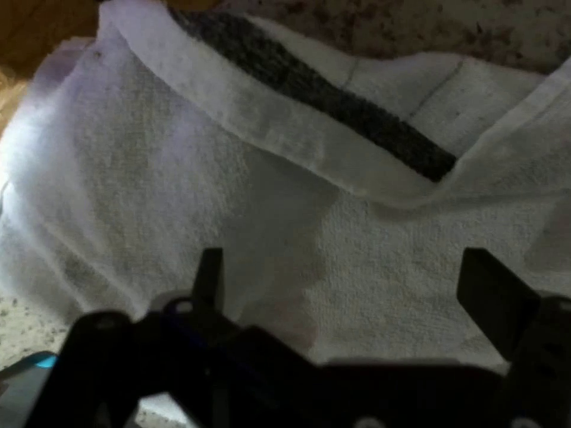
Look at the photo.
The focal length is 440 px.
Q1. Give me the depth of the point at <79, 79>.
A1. It's roughly 7 inches from the lens.

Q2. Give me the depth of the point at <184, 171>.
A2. It's roughly 6 inches from the lens.

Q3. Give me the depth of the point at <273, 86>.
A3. It's roughly 5 inches from the lens.

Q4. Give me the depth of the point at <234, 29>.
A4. It's roughly 5 inches from the lens.

